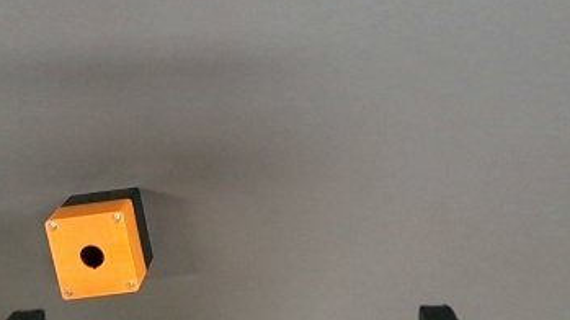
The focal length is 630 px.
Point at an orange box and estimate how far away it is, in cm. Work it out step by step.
Location: (98, 232)
Edge pixels: (93, 193), (105, 295)
Apparent size = √((105 − 93)² + (295 − 193)²) = 103 px
Actual size ≈ 9.6 cm
Depth = focal length × actual size ÷ apparent size = 630 × 9.6 ÷ 103 = 58.7 cm
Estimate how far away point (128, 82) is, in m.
0.594
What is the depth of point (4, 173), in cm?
61.5
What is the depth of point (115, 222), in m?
0.555
